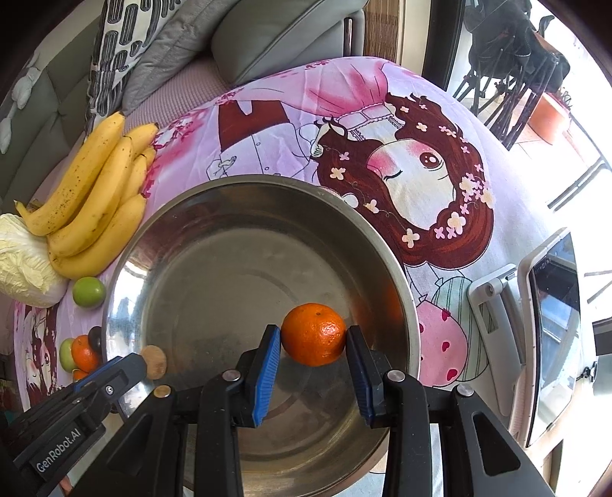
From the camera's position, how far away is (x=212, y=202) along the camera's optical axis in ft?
0.547

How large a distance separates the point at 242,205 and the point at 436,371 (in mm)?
183

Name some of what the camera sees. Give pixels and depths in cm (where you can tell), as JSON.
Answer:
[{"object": "stand", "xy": [506, 350]}, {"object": "mandarin", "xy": [314, 333], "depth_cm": 11.7}]

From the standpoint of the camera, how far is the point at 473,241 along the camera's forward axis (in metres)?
0.151

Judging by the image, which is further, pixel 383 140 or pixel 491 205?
pixel 383 140

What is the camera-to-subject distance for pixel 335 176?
18.0cm

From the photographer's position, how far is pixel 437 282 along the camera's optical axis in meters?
0.147

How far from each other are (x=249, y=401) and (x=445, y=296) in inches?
5.52

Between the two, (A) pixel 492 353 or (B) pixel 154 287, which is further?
(B) pixel 154 287

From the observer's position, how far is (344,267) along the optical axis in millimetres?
155

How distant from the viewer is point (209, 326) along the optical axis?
0.534ft

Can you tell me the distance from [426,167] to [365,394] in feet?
0.600

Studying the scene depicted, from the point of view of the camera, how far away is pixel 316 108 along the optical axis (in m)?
0.219

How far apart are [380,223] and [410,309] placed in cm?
7.2

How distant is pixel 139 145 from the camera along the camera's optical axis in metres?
0.190

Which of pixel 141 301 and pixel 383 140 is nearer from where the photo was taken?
pixel 141 301

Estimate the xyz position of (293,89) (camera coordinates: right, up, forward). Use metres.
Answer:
(-0.021, 0.234, 0.239)

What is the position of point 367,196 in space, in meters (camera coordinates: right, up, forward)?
(0.044, 0.056, 0.171)
